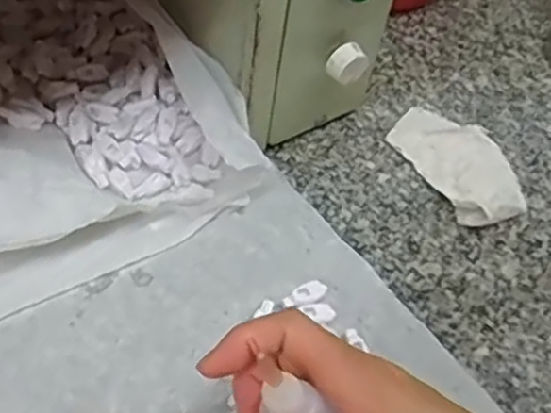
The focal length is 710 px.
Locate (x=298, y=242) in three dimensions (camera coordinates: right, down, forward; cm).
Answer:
(1.4, 2.3, 46.3)

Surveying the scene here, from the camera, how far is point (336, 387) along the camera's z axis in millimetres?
280

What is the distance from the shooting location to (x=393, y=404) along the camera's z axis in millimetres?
275

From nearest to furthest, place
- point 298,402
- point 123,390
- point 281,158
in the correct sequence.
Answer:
point 298,402 → point 123,390 → point 281,158

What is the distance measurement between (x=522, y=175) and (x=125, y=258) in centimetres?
28.6

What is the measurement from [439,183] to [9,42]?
0.325 metres

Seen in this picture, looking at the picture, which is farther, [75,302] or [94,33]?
[94,33]

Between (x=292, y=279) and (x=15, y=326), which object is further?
(x=292, y=279)

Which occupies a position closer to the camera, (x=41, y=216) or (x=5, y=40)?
(x=41, y=216)

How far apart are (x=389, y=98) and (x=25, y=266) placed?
0.981 feet

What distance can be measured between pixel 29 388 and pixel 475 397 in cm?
24.9

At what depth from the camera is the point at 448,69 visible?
1.895ft

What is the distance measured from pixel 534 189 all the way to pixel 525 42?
0.533ft

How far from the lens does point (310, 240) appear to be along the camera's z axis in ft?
1.522

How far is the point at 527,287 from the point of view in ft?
1.525

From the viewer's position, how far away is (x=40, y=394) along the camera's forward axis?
38.4cm

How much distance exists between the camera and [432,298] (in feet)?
1.480

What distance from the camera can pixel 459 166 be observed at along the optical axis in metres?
0.506

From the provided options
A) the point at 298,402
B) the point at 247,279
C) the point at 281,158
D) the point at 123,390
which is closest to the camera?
the point at 298,402

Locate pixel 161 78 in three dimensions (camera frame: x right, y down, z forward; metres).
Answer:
(-0.079, -0.089, 0.484)

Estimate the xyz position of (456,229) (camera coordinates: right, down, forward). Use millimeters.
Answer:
(120, 15, 484)

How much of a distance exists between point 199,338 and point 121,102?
169 mm

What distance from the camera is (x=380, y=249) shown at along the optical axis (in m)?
0.468
